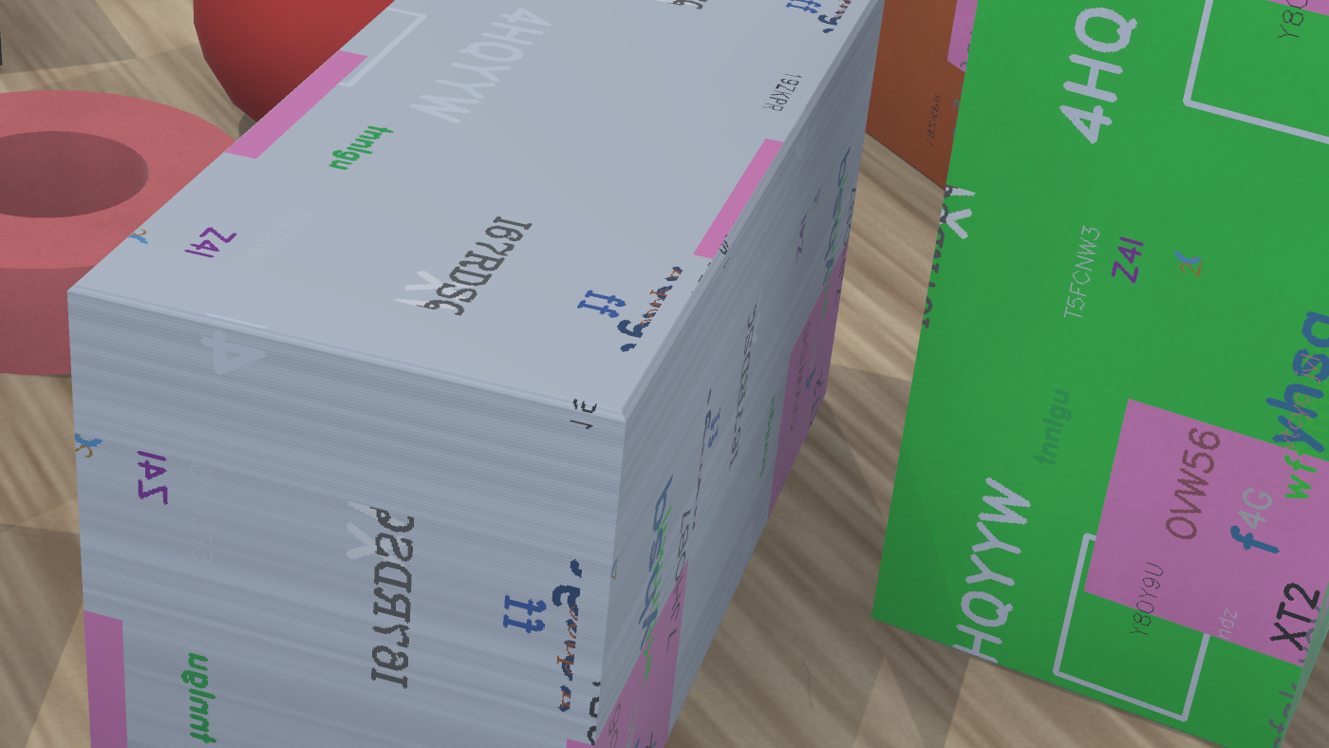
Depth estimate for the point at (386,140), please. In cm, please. 27.2 centimetres
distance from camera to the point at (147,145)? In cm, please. 38.4 centimetres
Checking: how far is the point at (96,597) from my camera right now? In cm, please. 25.6 centimetres
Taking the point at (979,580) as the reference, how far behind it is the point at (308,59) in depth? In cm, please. 9.0 centimetres
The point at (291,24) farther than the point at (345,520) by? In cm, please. 15.6 centimetres
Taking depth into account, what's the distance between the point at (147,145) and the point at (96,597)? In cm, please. 14.5 centimetres
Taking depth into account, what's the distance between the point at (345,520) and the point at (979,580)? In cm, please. 10.3 centimetres
